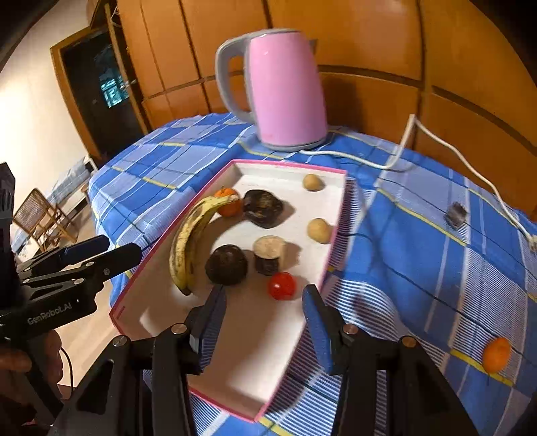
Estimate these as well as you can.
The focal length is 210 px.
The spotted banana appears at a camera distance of 22.9 cm.
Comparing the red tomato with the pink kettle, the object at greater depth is the pink kettle.
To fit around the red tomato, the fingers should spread 2.6 cm.
